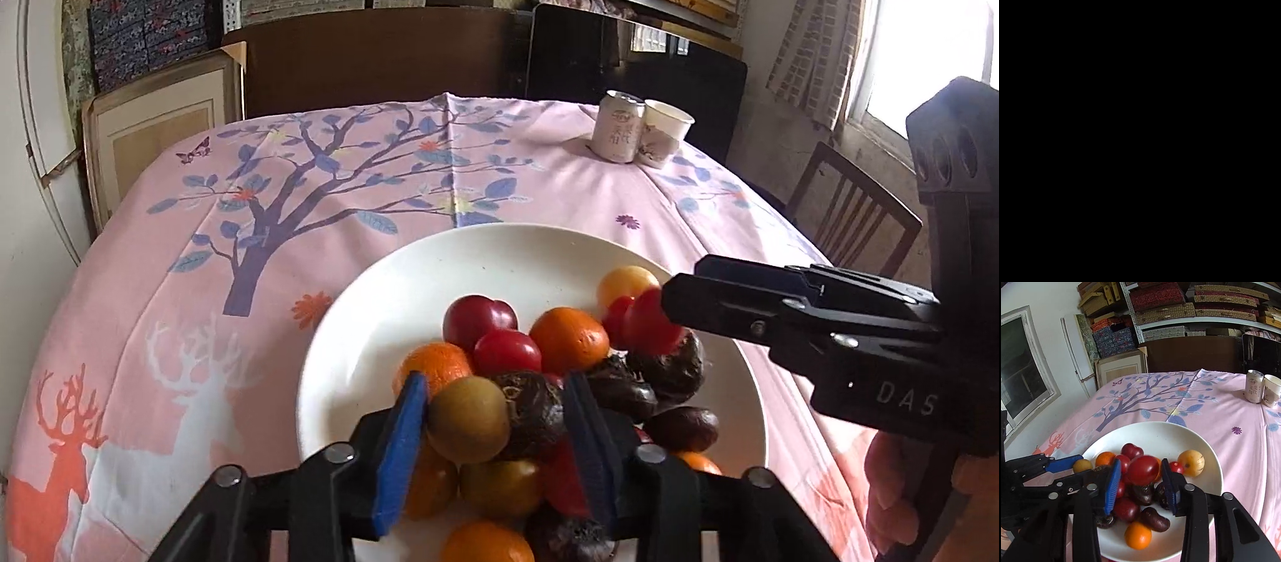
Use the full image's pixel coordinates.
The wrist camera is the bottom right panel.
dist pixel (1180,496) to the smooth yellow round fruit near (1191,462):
11.3 cm
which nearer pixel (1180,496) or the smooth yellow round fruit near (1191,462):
Pixel (1180,496)
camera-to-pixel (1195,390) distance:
41.2 cm
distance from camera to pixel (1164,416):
34.9 cm
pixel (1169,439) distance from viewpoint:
25.4 cm
